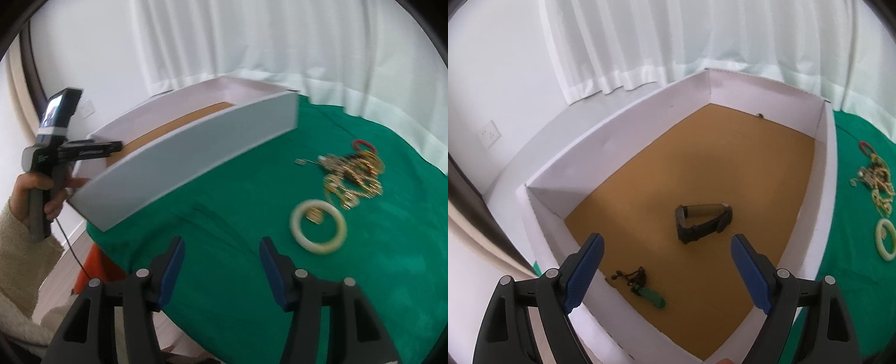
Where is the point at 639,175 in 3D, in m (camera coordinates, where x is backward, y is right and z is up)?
(-0.291, -0.052, 0.010)

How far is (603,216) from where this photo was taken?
9.71 inches

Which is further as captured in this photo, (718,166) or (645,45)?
(645,45)

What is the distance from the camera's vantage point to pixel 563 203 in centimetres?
24.4

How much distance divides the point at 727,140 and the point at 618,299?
0.302 meters

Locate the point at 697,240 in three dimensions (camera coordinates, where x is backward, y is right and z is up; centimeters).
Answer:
(-20.0, 3.0, -6.7)

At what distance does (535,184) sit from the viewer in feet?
0.650

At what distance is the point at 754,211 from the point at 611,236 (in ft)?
0.620

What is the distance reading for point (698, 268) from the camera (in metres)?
0.178

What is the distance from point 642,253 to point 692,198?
9.8 centimetres

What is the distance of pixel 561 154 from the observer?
0.721 ft

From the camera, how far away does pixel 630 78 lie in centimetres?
63.1

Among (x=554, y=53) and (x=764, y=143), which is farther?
(x=554, y=53)

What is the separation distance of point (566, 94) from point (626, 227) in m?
0.810

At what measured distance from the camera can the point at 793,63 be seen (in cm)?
36.0

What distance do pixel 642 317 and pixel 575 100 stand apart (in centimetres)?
90.8

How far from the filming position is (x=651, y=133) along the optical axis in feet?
1.090

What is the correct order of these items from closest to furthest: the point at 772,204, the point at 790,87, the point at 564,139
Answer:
the point at 772,204 → the point at 790,87 → the point at 564,139

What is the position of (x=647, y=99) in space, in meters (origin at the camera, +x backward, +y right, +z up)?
(-0.295, -0.041, 0.144)

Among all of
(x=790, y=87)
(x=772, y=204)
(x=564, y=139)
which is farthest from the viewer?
(x=564, y=139)

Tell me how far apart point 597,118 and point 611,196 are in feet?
1.301

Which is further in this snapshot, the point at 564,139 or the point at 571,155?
the point at 564,139

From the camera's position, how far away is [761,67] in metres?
0.449
